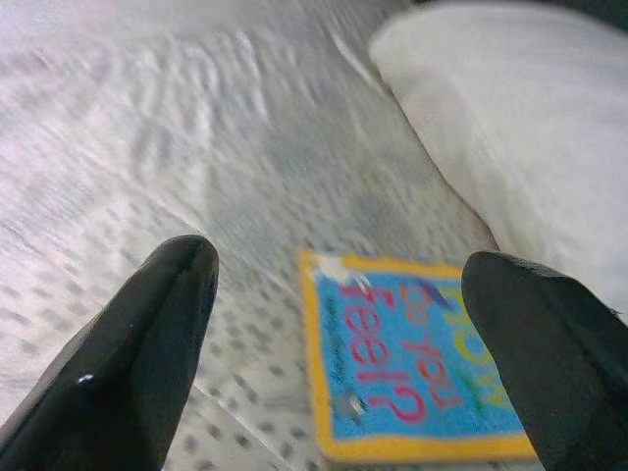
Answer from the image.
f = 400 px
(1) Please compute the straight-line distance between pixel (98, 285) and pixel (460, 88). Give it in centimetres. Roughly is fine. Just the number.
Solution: 41
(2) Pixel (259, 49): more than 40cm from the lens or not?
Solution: yep
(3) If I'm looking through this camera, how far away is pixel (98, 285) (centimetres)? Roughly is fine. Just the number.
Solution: 28
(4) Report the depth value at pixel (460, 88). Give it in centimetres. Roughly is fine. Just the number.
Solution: 45
